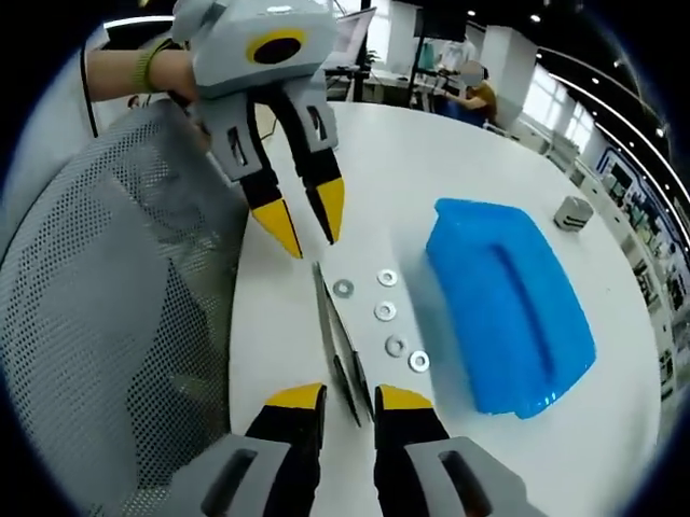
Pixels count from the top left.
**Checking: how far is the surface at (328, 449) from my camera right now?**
10.6 centimetres

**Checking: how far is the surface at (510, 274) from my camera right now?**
19.2 centimetres

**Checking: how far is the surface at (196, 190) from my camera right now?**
15.9 centimetres

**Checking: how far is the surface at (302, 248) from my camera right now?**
19.0 centimetres

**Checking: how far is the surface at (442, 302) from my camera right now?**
17.1 centimetres

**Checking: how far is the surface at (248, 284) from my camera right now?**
16.5 centimetres

